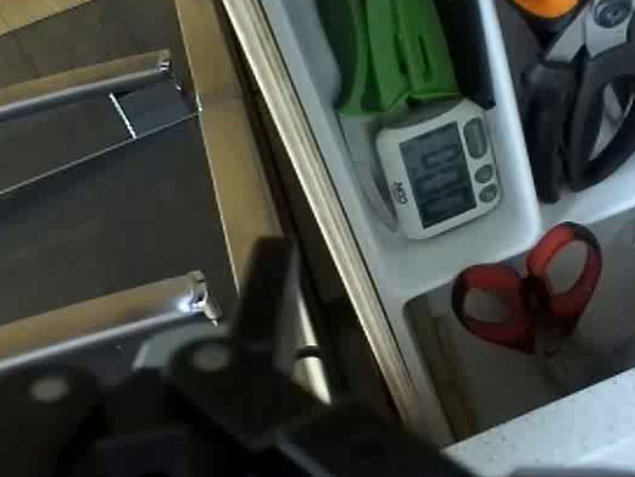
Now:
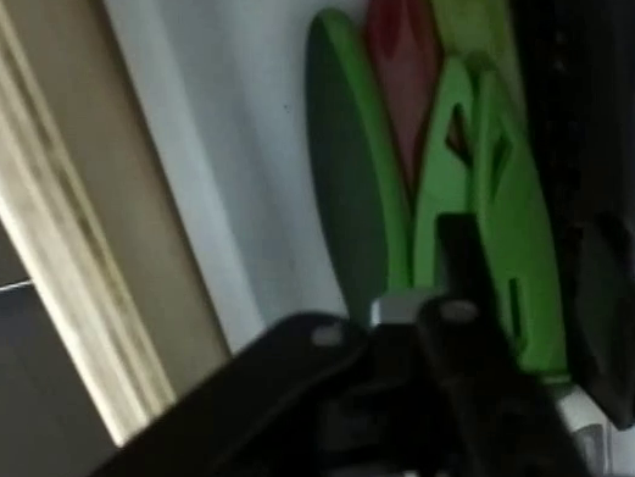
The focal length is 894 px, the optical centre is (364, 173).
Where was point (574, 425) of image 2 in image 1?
[461, 123]
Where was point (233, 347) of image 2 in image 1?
[289, 72]
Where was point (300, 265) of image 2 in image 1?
[311, 44]
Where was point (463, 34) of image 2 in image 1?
out of view
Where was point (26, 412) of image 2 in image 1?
[122, 231]
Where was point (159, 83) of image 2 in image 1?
out of view
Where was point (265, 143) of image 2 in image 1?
out of view
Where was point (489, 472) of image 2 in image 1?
on the gripper
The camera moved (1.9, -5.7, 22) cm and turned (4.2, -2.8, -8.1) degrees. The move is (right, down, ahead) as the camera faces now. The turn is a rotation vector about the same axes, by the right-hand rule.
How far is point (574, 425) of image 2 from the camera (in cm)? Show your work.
In image 1: (461, 123)
Lens distortion: small
Without the rotation = (461, 123) rotated by (-4.2, 2.8, 8.1) degrees = (507, 206)
Parallax in y = 206 - 425 = -219 px
Pixels from centre = 206 - 173 = 33 px
Depth = (focal length * move down - pixels from centre * move ahead) / parallax = (894 * (-5.7) - 33 * 22) / (-219) = (-5095.8 - 726) / (-219) = -5821.8 / (-219) = 26.6 cm
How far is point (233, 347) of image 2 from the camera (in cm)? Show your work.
In image 1: (289, 72)
Lens distortion: small
Without the rotation = (289, 72) rotated by (-4.2, 2.8, 8.1) degrees = (343, 132)
Parallax in y = 132 - 347 = -215 px
Pixels from centre = 132 - 173 = -41 px
Depth = (focal length * move down - pixels from centre * move ahead) / parallax = (894 * (-5.7) - (-41) * 22) / (-215) = (-5095.8 - (-902)) / (-215) = -4193.8 / (-215) = 19.5 cm
